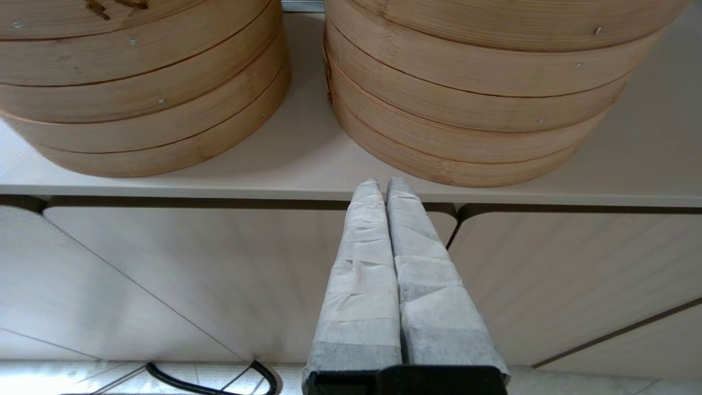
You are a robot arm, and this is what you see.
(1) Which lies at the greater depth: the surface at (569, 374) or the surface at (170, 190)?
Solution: the surface at (569, 374)
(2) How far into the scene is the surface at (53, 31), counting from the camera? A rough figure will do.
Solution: 17 centimeters
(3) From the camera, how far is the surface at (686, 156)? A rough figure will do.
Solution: 27 centimeters
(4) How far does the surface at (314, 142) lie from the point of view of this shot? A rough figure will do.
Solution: 28 centimeters
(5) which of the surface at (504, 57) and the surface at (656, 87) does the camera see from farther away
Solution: the surface at (656, 87)
